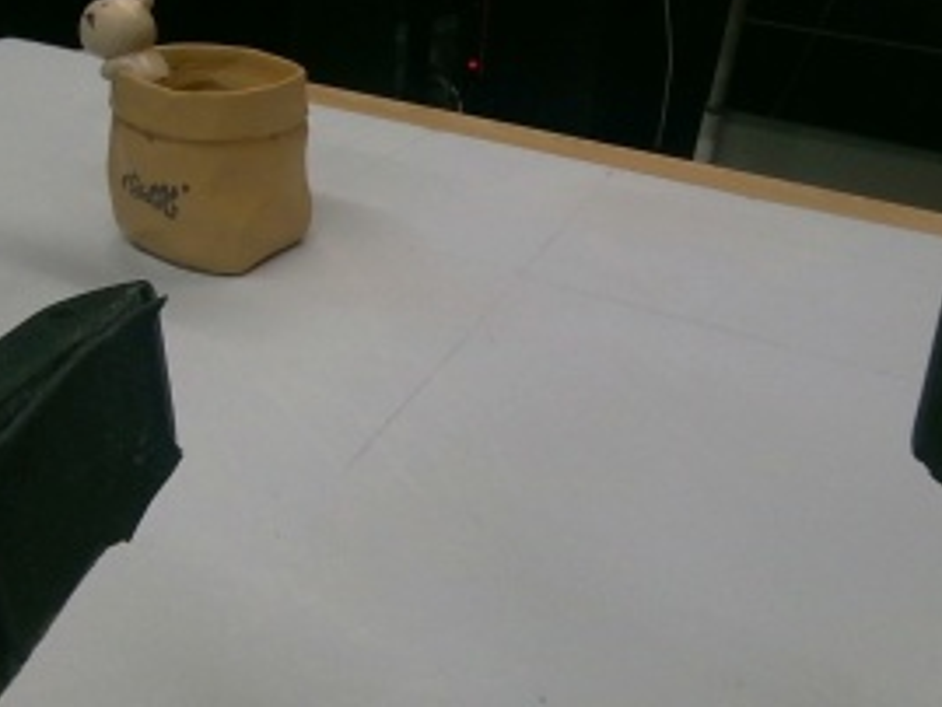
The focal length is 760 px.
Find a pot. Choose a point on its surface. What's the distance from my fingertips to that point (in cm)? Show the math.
Where the fingertips would meet: pixel (538, 331), depth ≈ 11.2 cm
Pot: pixel (204, 159), depth ≈ 28.8 cm
Ahead = object depth - fingertip depth = 28.8 - 11.2 = 17.6 cm
Right of the fingertips ≈ -11.2 cm
Down from the fingertips ≈ -5.5 cm
Straight-line distance = √(ahead² + right² + down²) = √(17.6² + (-11.2)² + (-5.5)²) = 21.6 cm
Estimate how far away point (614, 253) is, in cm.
36.1
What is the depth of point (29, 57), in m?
0.568
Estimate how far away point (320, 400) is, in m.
0.251
